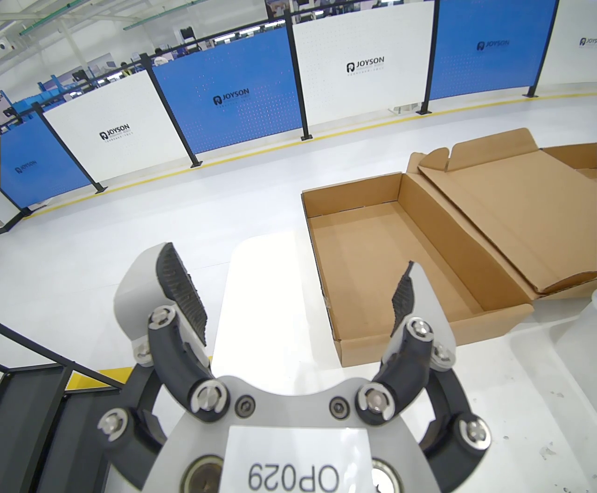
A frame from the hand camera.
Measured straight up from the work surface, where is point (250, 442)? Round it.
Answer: 9 inches.
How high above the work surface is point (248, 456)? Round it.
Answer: 9 inches.
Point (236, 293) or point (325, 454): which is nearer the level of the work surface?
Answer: Point (236, 293).
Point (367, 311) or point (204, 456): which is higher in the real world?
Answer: Point (204, 456).
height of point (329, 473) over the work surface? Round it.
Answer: 9 inches.
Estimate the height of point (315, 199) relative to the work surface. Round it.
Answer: 2 inches.
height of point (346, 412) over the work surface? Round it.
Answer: 9 inches.
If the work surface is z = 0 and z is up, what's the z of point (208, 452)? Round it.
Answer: 9 inches.
